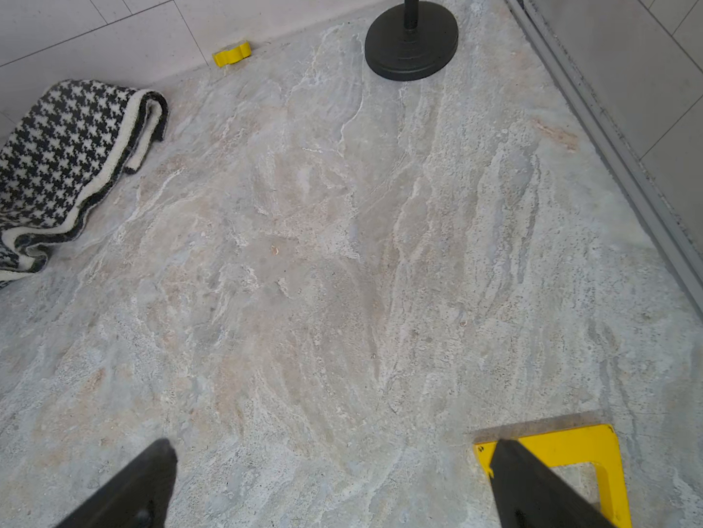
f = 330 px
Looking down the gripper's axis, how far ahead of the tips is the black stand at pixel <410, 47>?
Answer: ~16.4 inches
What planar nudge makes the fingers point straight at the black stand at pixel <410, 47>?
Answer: Right 3.6 inches, up 5.1 inches
